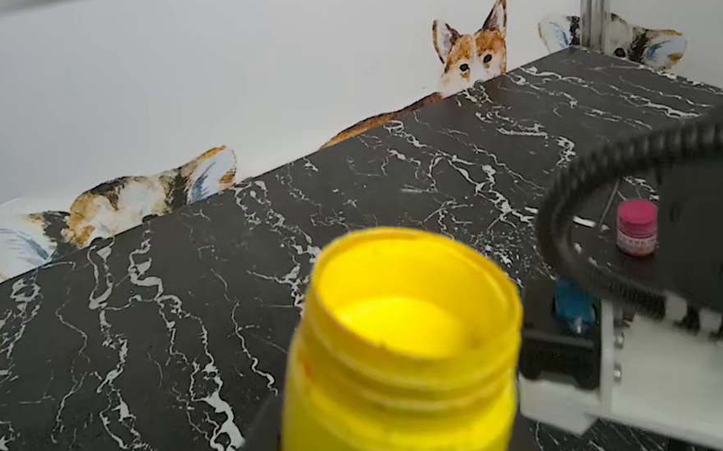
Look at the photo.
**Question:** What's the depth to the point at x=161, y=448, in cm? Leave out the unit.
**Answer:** 42.0

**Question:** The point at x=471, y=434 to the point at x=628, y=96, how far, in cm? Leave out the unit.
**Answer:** 74.9

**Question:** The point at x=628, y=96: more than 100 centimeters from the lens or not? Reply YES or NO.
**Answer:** NO

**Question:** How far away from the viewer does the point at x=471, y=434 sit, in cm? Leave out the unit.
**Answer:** 7.4

